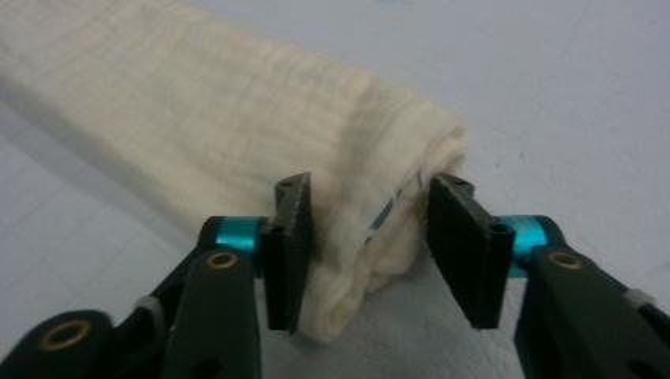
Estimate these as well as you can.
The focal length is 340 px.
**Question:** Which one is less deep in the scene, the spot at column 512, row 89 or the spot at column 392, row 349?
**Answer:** spot at column 392, row 349

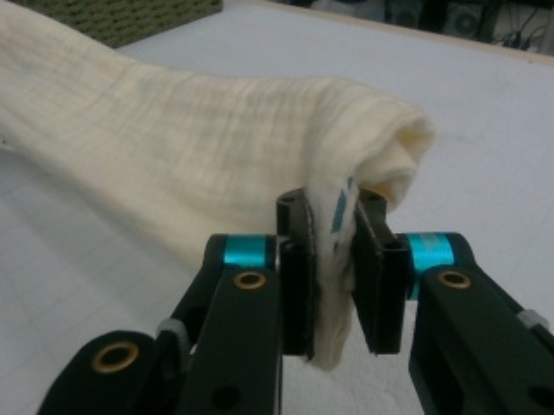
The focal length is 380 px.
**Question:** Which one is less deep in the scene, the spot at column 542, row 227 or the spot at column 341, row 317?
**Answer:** spot at column 341, row 317

